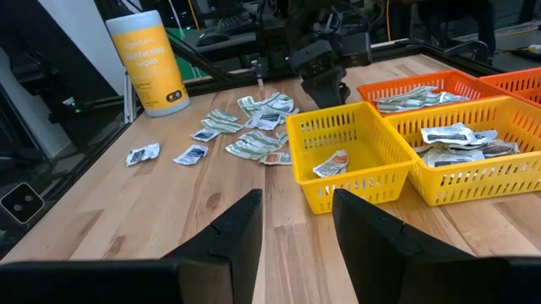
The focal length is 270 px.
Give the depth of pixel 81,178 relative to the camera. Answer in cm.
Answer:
45.4 cm.
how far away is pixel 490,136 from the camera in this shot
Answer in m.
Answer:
0.284 m.
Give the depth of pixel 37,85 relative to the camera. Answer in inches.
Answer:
28.1 in.
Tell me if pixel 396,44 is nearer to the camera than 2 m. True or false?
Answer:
True.
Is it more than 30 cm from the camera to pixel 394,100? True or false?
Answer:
True.
